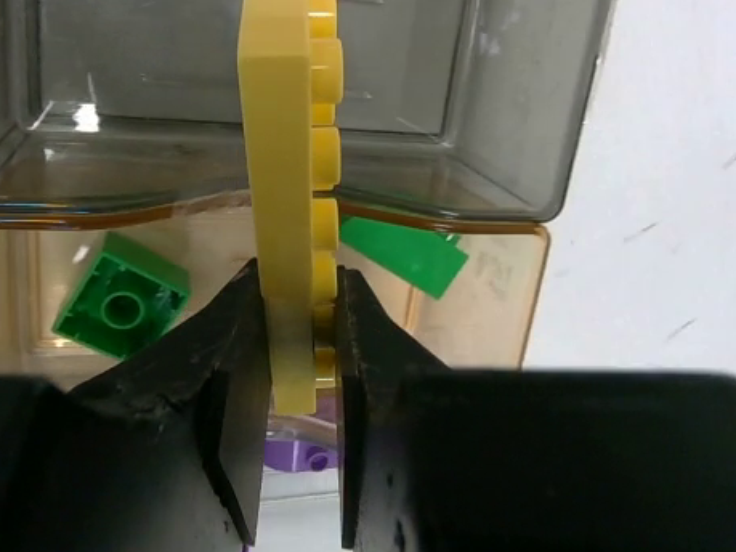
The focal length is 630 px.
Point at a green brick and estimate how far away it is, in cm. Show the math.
Location: (130, 296)
Opposite edges: (101, 352), (150, 253)
Apparent size = sqrt((150 - 101)**2 + (352 - 253)**2) = 110 px
Actual size ~ 3.5 cm
Depth = focal length * actual size / apparent size = 630 * 3.5 / 110 = 20.0 cm
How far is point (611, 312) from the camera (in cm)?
28.9
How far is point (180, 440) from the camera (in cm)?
5.3
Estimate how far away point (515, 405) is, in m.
0.032
